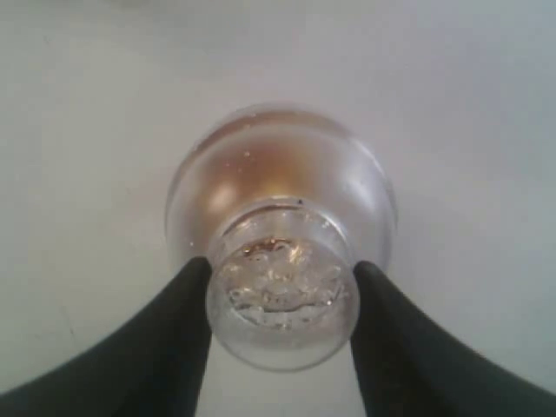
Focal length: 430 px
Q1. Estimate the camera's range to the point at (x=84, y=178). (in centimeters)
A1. 29.4

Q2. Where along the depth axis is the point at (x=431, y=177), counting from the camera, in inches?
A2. 13.4

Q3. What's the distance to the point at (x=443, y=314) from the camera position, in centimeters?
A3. 34.8

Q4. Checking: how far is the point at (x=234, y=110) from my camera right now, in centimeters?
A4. 31.1

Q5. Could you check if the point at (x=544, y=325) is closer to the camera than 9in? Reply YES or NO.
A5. NO

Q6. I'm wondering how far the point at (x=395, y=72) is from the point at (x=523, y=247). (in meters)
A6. 0.181

